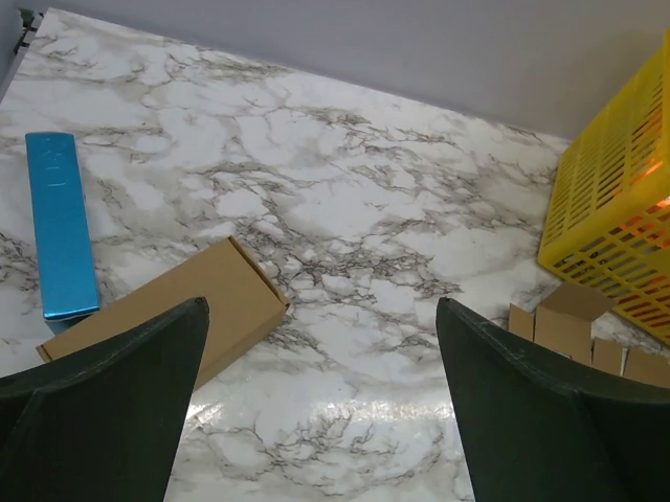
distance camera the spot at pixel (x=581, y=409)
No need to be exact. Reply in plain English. It's roughly 0.06 m from the lens.
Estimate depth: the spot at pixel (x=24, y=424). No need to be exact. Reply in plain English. The spot at pixel (x=24, y=424) sits about 0.06 m away.
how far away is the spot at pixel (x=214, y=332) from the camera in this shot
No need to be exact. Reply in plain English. Close to 0.35 m.
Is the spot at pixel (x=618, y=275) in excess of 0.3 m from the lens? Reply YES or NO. YES
